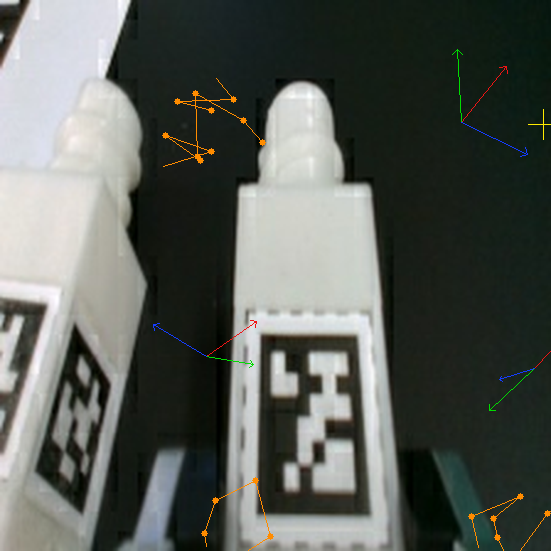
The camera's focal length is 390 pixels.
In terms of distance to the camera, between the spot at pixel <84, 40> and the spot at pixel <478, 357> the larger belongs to the spot at pixel <84, 40>.
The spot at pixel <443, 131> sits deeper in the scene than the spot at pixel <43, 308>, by 4.9 cm.
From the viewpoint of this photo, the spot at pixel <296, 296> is 7.4 cm away.
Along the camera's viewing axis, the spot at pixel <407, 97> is 13.9 cm out.
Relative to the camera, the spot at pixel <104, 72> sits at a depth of 15.6 cm.
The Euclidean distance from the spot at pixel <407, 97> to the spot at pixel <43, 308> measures 11.8 cm.
